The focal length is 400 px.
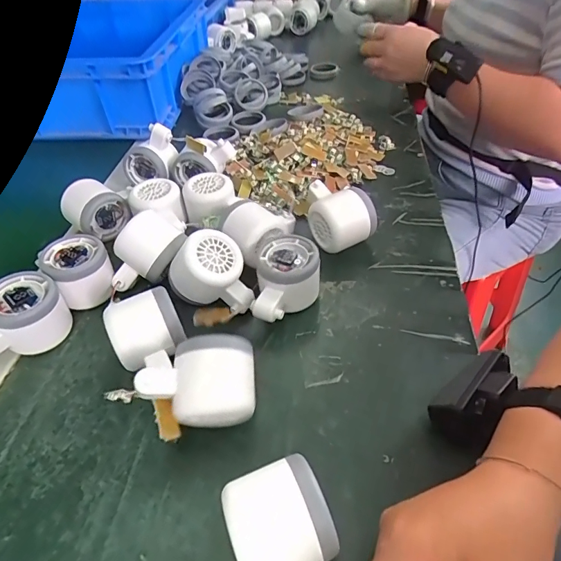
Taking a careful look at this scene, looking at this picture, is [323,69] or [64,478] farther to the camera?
[323,69]

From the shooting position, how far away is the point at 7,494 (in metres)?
0.286

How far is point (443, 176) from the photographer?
0.749m

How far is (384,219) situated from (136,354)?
0.317 m

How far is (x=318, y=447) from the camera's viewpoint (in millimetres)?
298

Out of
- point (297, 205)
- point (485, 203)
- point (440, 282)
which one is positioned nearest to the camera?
point (440, 282)

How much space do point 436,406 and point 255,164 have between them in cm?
39.4

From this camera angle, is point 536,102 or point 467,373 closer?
point 467,373

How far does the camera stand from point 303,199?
495mm

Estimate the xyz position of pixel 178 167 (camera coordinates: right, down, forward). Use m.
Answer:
(-0.130, -0.144, 0.513)

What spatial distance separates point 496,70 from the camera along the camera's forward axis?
56.4 cm

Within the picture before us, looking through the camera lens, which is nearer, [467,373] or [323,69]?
[467,373]

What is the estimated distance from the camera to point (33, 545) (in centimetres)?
26.3

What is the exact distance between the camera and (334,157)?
54.6 cm

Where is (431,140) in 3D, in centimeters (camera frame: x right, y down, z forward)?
(28.0, -26.1, 75.1)

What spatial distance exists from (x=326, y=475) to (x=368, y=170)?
0.400m

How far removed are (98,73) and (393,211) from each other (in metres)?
0.445

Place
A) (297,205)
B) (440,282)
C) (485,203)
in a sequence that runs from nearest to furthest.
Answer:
(440,282) < (297,205) < (485,203)

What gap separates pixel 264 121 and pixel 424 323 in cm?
44.7

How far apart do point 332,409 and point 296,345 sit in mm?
67

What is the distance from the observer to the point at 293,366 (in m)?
0.348

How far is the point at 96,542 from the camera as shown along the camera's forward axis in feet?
0.862

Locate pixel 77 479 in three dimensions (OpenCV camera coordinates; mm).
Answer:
(-146, 143, 290)
